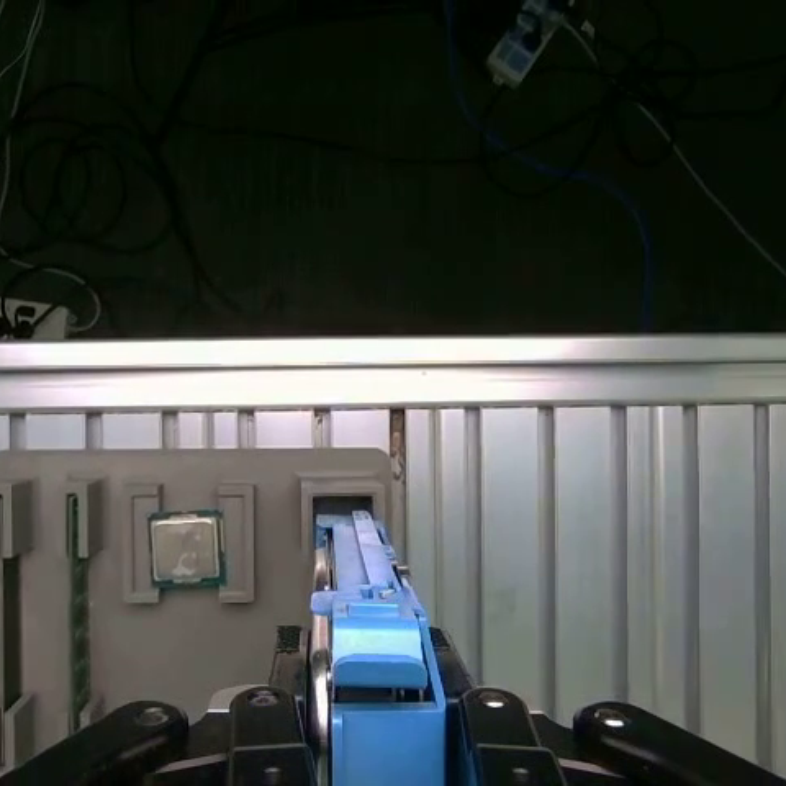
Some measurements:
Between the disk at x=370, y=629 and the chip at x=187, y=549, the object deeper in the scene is the chip.
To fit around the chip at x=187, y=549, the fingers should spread 3.6 cm.
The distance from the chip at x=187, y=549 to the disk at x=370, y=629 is 20.5 cm.
